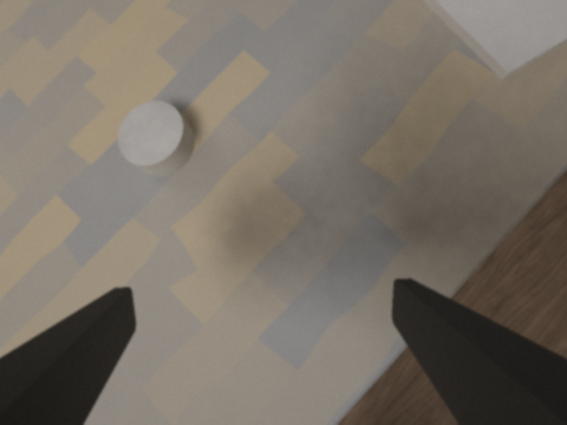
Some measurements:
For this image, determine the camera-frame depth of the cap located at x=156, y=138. roughly 19.6 centimeters
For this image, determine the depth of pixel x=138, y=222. roughly 20.6 centimeters
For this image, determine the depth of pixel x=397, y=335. roughly 17.5 centimeters
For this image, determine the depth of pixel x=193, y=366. roughly 18.1 centimeters
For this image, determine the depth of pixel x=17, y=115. roughly 23.8 centimeters
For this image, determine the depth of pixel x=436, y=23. roughly 21.6 centimeters
